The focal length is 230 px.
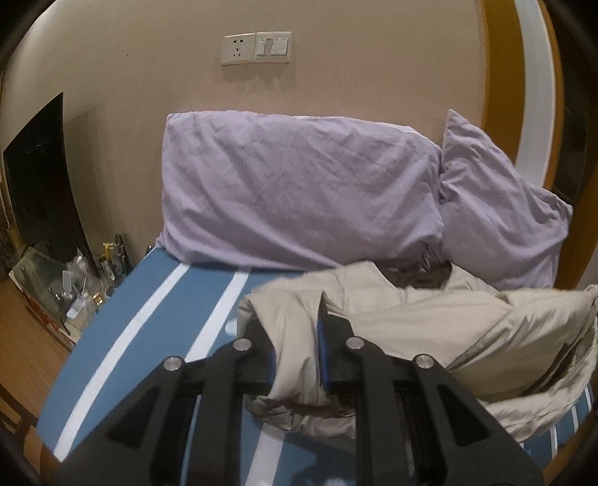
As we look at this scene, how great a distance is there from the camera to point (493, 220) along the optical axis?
36.5 centimetres

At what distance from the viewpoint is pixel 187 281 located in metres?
0.403

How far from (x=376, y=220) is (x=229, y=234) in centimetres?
28.4

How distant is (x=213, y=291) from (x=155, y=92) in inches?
22.33

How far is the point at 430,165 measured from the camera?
15.73 inches

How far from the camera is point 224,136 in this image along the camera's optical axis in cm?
39.4

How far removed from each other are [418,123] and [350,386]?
1.839 feet

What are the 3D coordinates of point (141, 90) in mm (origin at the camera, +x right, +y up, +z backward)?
(-456, 445, -437)

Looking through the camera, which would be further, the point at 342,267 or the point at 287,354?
the point at 342,267

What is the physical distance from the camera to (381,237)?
1.388ft

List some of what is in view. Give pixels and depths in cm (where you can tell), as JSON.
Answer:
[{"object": "bed", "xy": [123, 337], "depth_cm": 26.9}, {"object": "beige garment", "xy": [430, 318]}, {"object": "wall switch plate", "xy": [259, 48], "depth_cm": 37.9}]

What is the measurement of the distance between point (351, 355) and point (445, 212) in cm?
47.7

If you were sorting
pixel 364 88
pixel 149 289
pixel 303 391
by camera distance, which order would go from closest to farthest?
pixel 303 391 → pixel 149 289 → pixel 364 88

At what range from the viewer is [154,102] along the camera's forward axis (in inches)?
18.12

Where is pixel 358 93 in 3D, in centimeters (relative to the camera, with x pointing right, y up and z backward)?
(13.9, 34.0, -42.5)

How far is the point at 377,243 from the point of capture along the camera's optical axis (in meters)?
0.428

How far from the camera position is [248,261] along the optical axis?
1.442ft

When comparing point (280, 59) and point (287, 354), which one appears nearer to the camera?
point (287, 354)
